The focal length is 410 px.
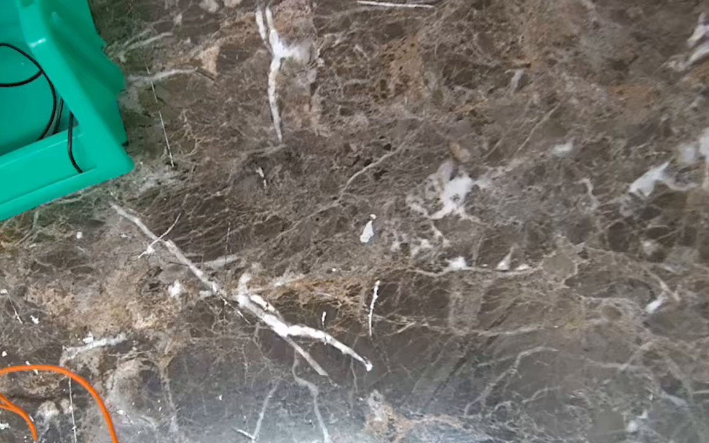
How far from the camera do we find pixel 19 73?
0.742ft

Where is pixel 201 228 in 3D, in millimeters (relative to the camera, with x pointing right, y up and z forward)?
(-88, -4, 224)

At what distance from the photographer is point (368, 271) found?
22.6 centimetres

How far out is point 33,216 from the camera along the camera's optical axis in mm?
221

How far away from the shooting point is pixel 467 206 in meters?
0.231

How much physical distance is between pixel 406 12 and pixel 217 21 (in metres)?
0.104

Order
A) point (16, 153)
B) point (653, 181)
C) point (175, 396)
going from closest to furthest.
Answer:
point (16, 153) < point (175, 396) < point (653, 181)

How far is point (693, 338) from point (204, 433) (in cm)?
24.9

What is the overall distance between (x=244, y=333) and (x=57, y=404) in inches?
4.92

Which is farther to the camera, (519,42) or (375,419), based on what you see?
(519,42)

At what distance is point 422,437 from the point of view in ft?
0.714

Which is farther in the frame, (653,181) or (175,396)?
(653,181)

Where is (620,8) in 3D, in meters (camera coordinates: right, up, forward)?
(0.125, 0.095, 0.243)

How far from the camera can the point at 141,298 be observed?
21.9 centimetres

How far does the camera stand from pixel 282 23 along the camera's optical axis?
238 mm

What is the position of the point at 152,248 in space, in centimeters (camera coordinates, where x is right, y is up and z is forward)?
(-11.7, -1.4, 22.2)

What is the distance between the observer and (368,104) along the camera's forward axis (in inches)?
9.25

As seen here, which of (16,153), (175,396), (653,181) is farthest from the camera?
(653,181)

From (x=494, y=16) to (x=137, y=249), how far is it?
0.225 m

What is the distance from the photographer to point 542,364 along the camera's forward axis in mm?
224

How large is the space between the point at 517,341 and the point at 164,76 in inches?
9.26

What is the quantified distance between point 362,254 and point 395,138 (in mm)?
60
